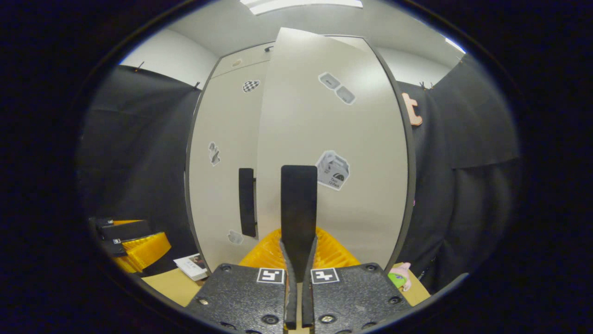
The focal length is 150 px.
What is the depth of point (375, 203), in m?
0.195
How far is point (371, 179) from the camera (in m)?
0.197
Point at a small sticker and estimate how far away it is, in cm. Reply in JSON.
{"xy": [332, 165], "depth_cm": 20.3}
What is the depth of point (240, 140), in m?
0.270
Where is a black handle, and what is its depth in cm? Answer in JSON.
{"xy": [246, 172], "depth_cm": 24.3}
